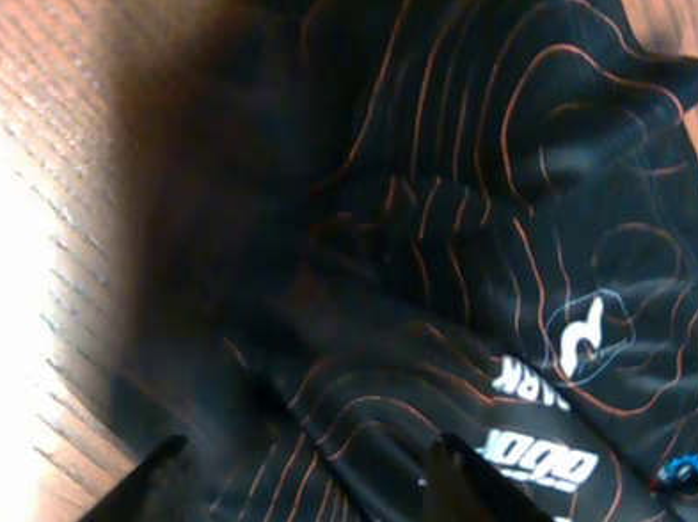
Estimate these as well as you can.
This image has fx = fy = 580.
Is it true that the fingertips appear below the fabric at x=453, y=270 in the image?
Yes.
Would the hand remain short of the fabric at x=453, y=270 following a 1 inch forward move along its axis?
yes
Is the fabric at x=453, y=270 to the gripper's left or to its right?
Right, I think.
